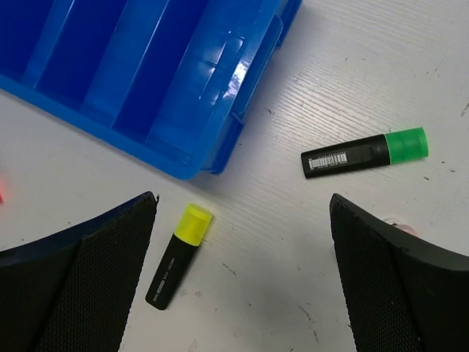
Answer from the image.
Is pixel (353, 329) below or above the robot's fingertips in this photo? Below
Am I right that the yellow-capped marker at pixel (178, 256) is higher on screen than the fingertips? No
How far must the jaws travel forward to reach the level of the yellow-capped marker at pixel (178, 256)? 35 millimeters
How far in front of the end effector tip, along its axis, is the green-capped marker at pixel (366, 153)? 94 millimeters
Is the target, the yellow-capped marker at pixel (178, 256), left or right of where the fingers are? Left
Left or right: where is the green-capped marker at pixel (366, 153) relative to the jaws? Right
